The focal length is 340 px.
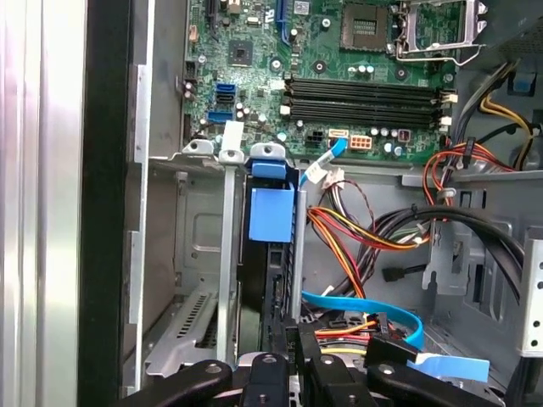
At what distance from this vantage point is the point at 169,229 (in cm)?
29.1

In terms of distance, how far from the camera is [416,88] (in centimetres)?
29.8

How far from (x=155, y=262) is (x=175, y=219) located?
0.226 ft

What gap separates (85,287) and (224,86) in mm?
207

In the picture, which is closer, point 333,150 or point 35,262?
point 333,150

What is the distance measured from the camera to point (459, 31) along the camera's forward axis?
11.50 inches

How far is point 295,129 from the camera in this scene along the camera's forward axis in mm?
301

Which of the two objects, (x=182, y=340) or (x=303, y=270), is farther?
(x=303, y=270)

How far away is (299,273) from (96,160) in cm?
11.2

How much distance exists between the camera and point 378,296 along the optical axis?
0.330 m

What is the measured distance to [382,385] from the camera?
0.329 ft

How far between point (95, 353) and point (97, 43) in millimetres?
138

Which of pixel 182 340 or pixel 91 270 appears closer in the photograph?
pixel 91 270

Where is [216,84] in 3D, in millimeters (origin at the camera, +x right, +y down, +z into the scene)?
(-49, -110, 297)

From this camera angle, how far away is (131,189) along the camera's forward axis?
15.3 centimetres

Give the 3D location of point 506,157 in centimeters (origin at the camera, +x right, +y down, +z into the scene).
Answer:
(22.6, -4.9, 31.9)

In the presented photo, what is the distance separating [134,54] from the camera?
149 millimetres

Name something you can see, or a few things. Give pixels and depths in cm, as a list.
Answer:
- drive cage (204,280): 32.2 cm
- disk (271,253): 17.4 cm
